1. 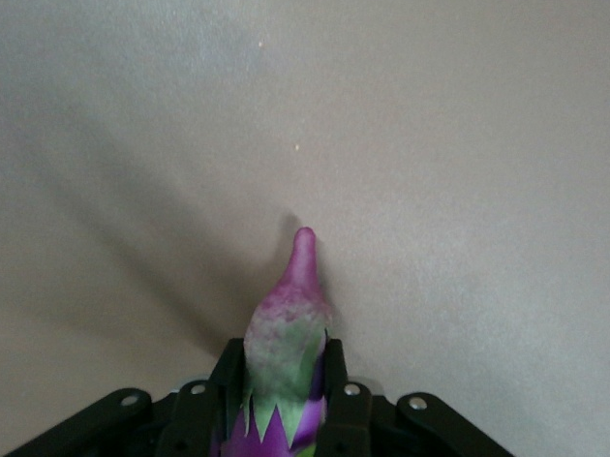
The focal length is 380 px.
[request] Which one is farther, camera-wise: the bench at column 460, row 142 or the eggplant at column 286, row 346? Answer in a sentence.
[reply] In this photo, of the bench at column 460, row 142 and the eggplant at column 286, row 346, the more distant one is the bench.
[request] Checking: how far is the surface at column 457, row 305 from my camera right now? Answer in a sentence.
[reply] Looking through the camera, the surface at column 457, row 305 is about 6.5 inches away.
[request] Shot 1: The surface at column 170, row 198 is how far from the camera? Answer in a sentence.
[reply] The surface at column 170, row 198 is at a depth of 6.1 inches.
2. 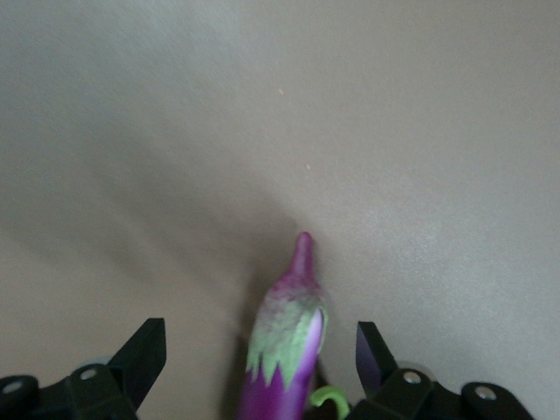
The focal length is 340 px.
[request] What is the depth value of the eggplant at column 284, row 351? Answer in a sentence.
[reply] Looking through the camera, the eggplant at column 284, row 351 is about 6.6 inches away.
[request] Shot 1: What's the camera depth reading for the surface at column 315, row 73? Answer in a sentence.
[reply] In camera coordinates, the surface at column 315, row 73 has a depth of 5.9 inches.
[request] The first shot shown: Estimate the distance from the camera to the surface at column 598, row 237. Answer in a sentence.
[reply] The estimated depth of the surface at column 598, row 237 from the camera is 6.4 inches.
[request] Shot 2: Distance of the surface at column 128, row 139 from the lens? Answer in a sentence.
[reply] The z-distance from the camera to the surface at column 128, row 139 is 7.2 inches.
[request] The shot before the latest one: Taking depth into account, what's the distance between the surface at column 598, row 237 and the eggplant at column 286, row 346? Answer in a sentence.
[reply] The Euclidean distance from the surface at column 598, row 237 to the eggplant at column 286, row 346 measures 5.7 inches.
